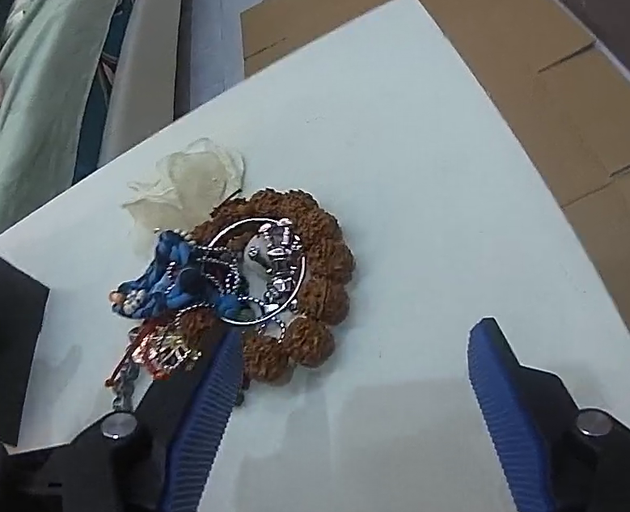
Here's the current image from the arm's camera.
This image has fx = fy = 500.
By my estimate, the surface at [171, 184] is 251 mm from the camera.
For the surface at [350, 333] versus the surface at [267, 139], closer to the camera is the surface at [350, 333].
Compared with the surface at [581, 398], the surface at [187, 318] is farther from the lens by 64 mm.
The camera's distance to the surface at [269, 294] comes out to 214 mm.
From the viewpoint of this photo, the surface at [543, 424] is 79 mm away.
